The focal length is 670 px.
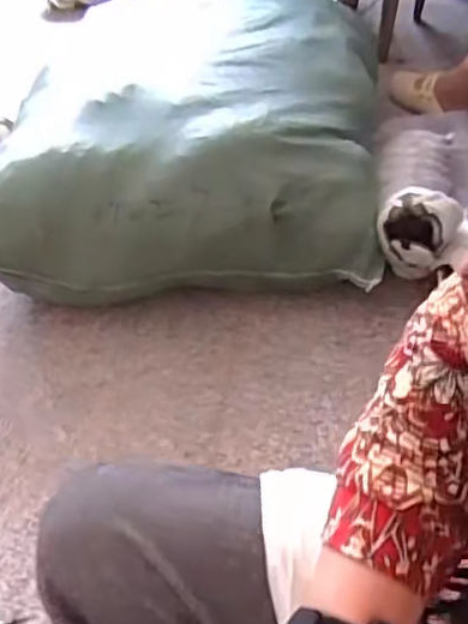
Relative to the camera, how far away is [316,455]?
1.01m

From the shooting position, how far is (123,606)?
1.504 ft

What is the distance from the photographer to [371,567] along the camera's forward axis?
0.953 feet

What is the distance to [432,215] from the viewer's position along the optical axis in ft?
3.61

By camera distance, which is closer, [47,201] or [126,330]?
[47,201]

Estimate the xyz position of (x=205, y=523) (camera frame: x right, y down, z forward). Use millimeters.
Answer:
(-19, 146, 464)

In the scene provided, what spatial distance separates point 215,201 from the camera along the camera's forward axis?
3.478 ft

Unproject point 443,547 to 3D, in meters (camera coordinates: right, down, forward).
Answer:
(0.095, 0.107, 0.302)

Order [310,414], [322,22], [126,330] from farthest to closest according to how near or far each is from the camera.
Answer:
[322,22] → [126,330] → [310,414]

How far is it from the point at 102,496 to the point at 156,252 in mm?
661

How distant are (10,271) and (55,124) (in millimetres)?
288

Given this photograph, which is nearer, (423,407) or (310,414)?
(423,407)

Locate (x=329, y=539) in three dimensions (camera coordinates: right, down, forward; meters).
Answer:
(0.046, 0.108, 0.318)

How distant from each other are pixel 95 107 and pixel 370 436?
1.00m

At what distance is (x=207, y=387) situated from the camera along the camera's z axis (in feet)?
3.64

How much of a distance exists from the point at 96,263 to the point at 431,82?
1021mm

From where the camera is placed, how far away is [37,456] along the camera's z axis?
104.9cm

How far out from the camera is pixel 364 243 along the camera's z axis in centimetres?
112.5

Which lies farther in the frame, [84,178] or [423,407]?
[84,178]

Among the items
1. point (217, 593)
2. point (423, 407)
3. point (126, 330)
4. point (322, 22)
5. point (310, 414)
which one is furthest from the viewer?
point (322, 22)

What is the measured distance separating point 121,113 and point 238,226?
28.3cm

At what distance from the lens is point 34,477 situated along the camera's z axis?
3.332 ft

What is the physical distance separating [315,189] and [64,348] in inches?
20.58
